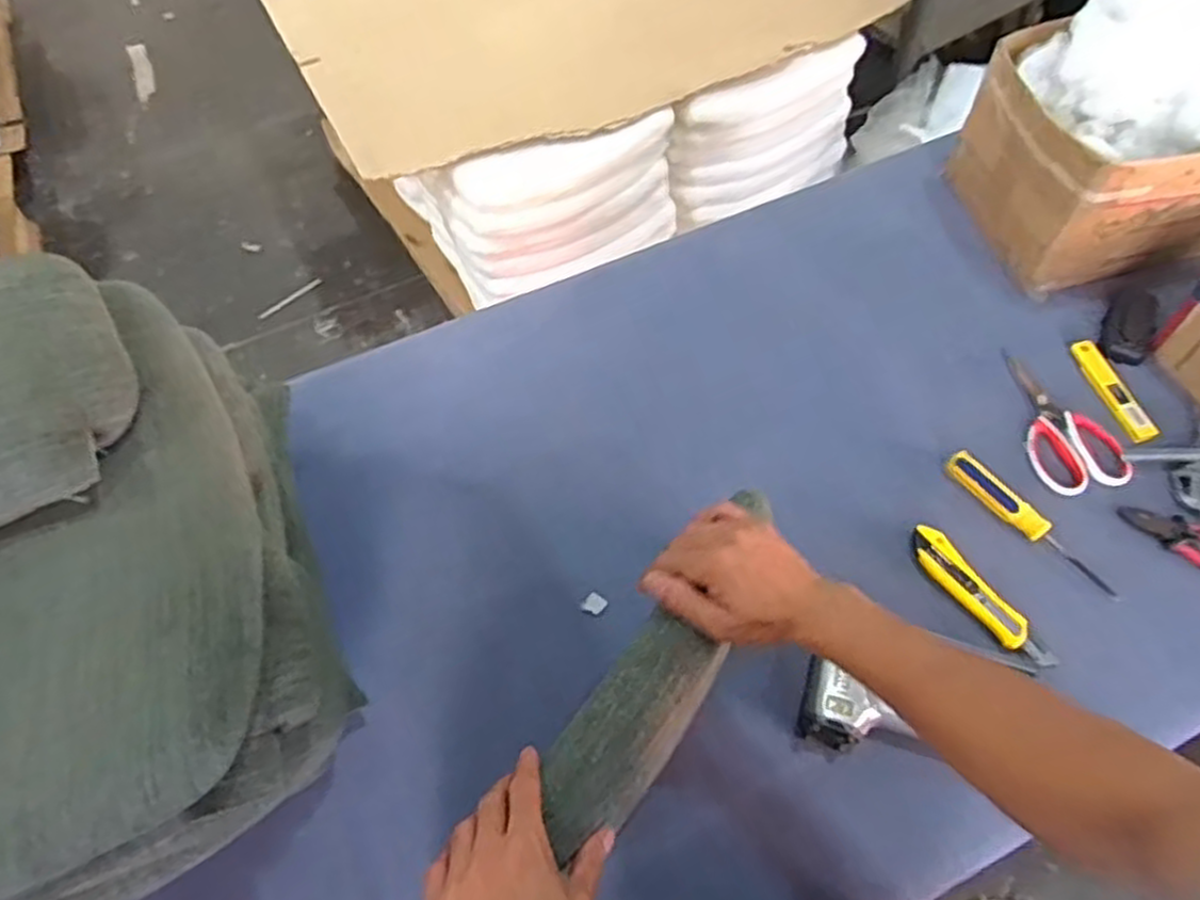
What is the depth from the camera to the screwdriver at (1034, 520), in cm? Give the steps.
Edge pixels: (950, 457), (1114, 596)
Actual size parallel to the image plane ≈ 22.0 cm
Size in pixels = √((1114 − 950)² + (596 − 457)²) = 215 px
Focal length ≈ 790 px
Distance = focal length × actual size / size in pixels = 790 × 22.0 / 215 = 80.8 cm
